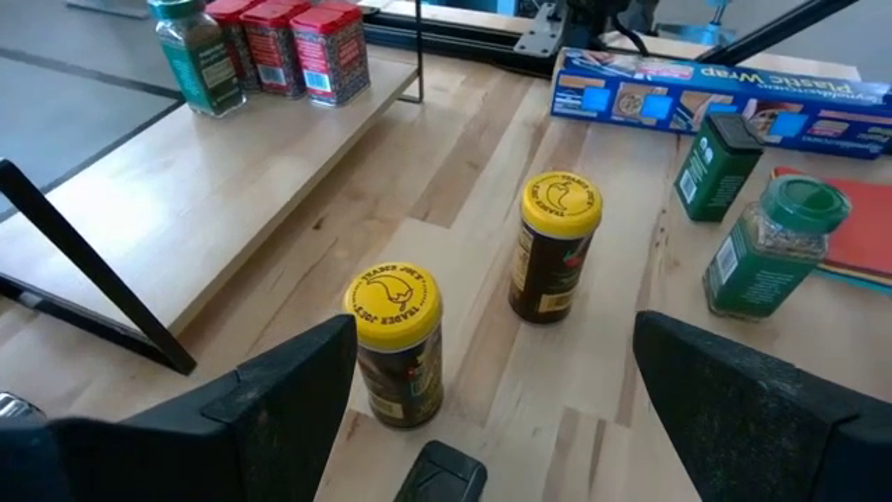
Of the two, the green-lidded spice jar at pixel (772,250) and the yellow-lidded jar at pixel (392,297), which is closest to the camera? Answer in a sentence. Of the two, the green-lidded spice jar at pixel (772,250) and the yellow-lidded jar at pixel (392,297), the one nearest the camera is the yellow-lidded jar.
